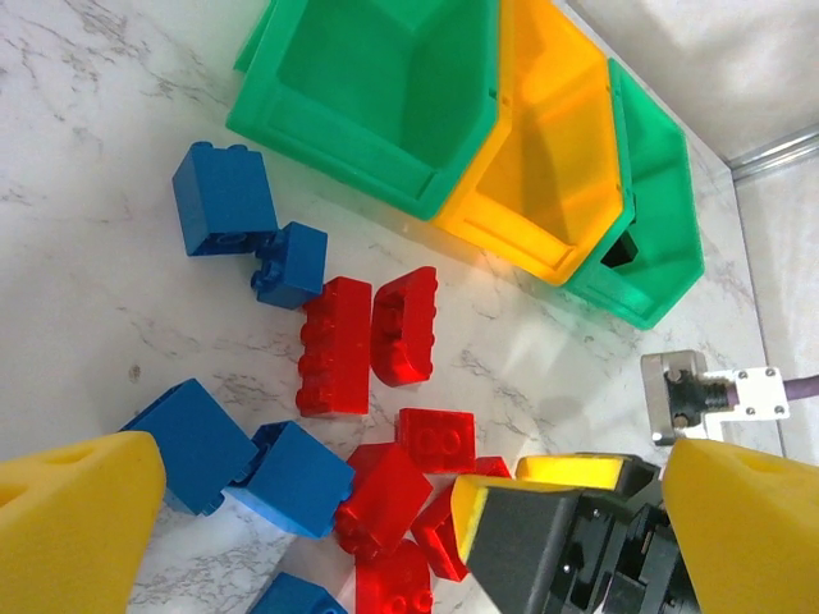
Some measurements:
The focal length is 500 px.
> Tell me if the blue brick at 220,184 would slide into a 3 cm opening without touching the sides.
no
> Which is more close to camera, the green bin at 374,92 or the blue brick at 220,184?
the blue brick
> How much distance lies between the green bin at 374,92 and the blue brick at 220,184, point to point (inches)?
6.1 in
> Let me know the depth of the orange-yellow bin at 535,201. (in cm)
38.7 cm
